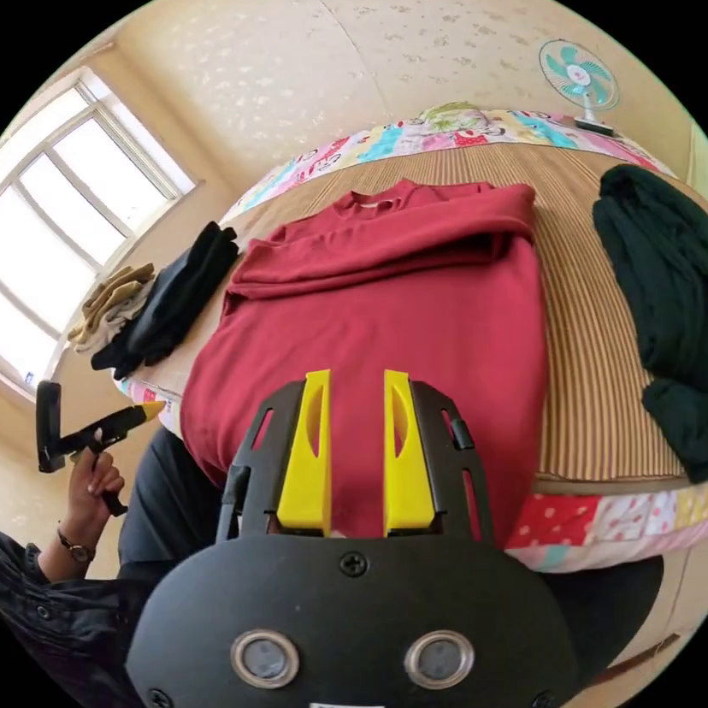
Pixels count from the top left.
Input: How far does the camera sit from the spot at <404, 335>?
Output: 23.9 cm
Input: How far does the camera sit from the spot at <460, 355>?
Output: 20.4 cm
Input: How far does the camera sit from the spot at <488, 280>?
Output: 23.6 cm
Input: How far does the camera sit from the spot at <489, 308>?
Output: 21.8 cm
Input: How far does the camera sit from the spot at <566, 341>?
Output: 18.7 cm
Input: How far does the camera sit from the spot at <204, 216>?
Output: 151.6 cm
